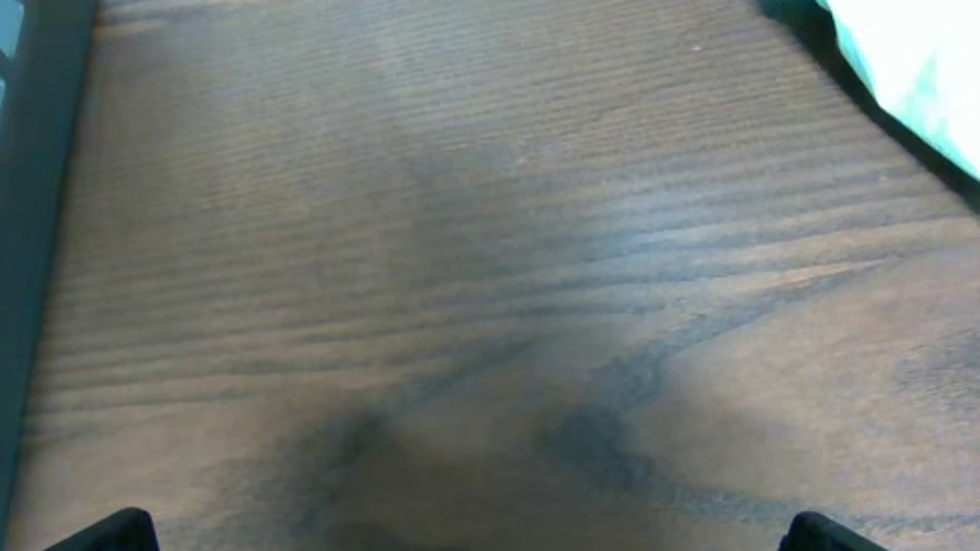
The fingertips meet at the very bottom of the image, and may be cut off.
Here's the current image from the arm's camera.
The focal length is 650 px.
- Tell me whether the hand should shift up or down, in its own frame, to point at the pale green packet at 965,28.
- Up
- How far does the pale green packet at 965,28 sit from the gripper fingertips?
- Approx. 0.202 metres
